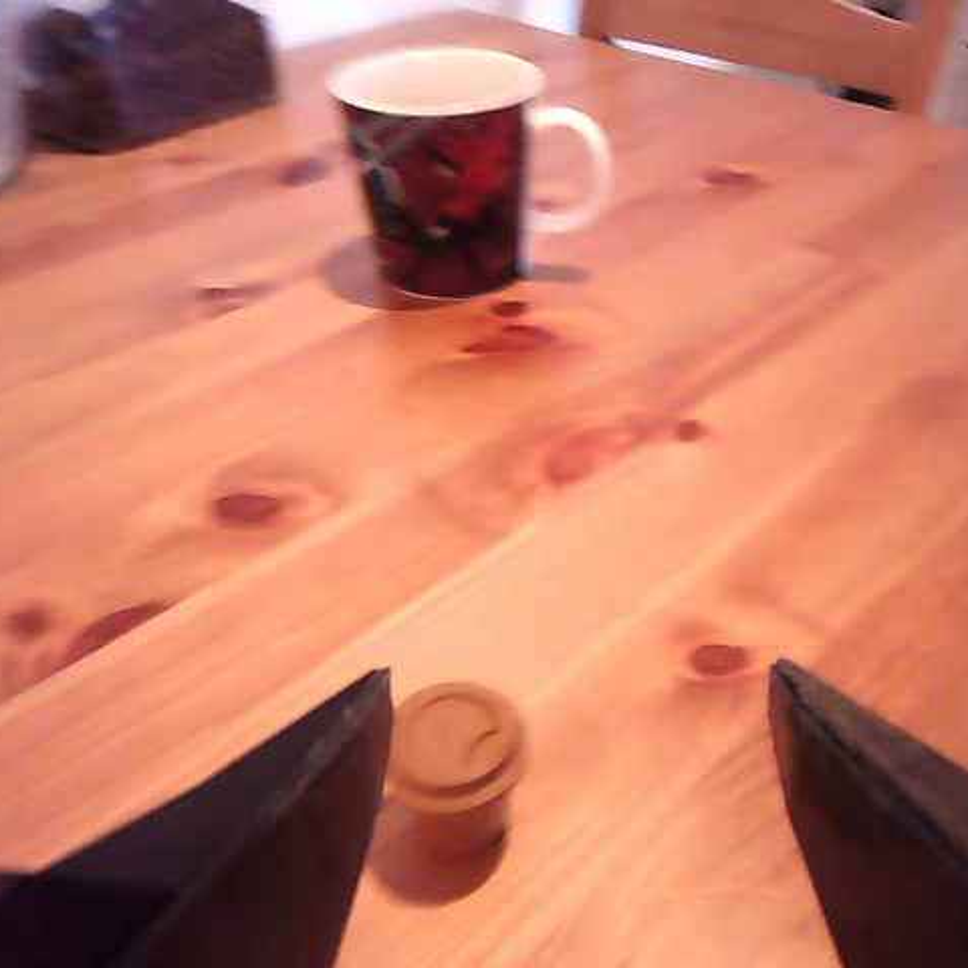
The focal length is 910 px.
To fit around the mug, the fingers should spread 0.097 m.
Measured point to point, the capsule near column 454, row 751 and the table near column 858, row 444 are 0.190 m apart.
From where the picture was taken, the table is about 0.309 m away.
